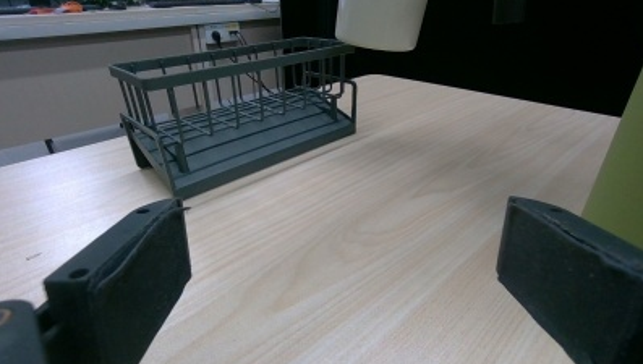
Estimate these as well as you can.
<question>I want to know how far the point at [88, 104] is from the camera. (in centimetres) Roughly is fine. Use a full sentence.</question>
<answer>The estimated depth of the point at [88, 104] from the camera is 137 cm.</answer>
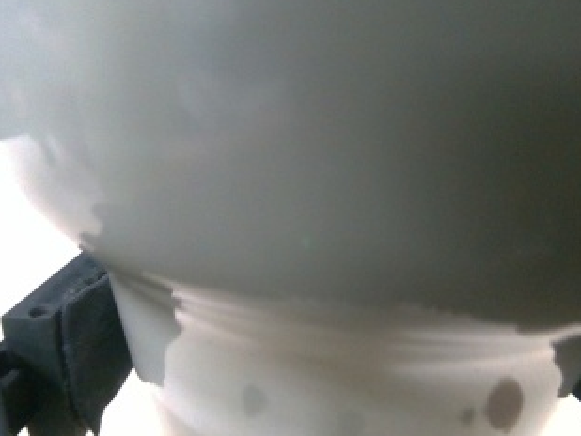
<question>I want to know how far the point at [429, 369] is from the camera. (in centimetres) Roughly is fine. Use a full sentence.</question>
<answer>The estimated depth of the point at [429, 369] from the camera is 6 cm.</answer>
